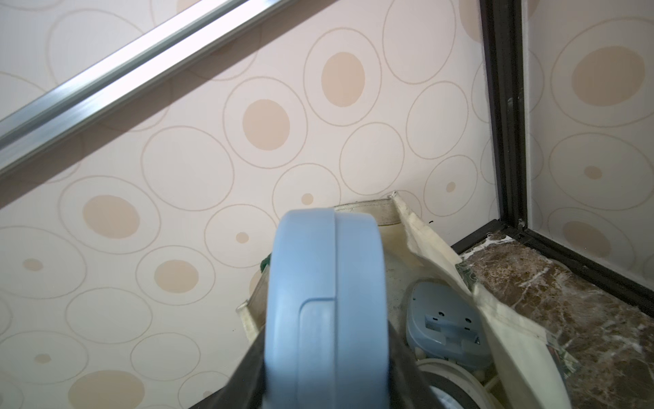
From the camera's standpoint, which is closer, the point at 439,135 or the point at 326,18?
the point at 326,18

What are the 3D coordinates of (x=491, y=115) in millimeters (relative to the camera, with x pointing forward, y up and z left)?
(352, 125, -256)

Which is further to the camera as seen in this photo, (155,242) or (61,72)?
(155,242)

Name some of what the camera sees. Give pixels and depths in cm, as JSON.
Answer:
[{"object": "grey-blue clock", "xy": [446, 318], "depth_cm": 27.0}, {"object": "light blue alarm clock", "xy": [324, 301], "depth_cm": 7.0}]

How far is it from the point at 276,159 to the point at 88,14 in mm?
215

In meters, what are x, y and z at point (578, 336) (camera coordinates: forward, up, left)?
(0.254, -0.139, -0.281)

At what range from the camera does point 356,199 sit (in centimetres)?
36.3

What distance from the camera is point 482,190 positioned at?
1.355ft

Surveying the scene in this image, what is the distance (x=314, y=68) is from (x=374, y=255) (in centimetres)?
26.6

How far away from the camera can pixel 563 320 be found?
26.9cm

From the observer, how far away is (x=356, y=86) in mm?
300

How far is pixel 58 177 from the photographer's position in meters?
0.259

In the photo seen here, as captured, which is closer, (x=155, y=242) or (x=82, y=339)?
(x=155, y=242)

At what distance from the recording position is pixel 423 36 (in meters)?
0.296

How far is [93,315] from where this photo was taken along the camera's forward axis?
33.1 cm

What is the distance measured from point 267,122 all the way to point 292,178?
77mm

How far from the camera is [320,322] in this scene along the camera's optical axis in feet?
0.222

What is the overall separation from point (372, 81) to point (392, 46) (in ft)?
0.150
